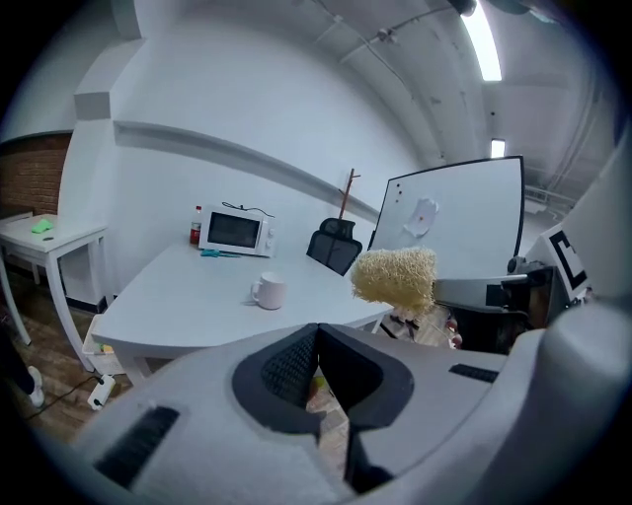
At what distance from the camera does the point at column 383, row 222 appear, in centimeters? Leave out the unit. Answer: 131.1
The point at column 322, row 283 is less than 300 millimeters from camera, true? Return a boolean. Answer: false
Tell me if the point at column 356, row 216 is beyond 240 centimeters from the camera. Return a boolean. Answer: false
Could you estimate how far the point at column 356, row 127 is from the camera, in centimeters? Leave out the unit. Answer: 135.6
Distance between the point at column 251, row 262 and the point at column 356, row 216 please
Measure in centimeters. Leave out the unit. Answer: 142.8
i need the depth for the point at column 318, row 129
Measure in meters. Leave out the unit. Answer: 1.148
